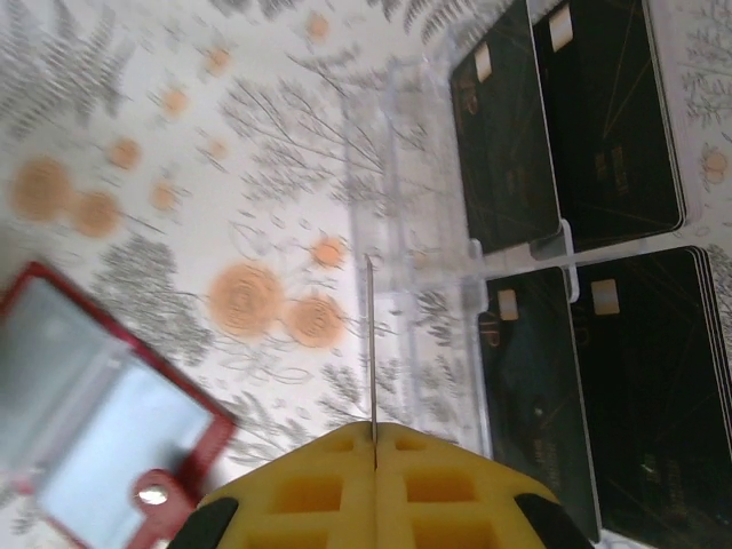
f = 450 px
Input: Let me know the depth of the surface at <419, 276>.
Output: 238 mm
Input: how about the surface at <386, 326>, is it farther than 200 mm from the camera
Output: yes
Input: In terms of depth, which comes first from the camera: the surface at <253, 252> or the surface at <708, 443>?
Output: the surface at <708, 443>
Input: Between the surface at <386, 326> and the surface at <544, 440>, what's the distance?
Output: 105 mm
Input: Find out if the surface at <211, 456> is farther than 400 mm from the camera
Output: no
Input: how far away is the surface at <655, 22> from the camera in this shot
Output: 124 mm
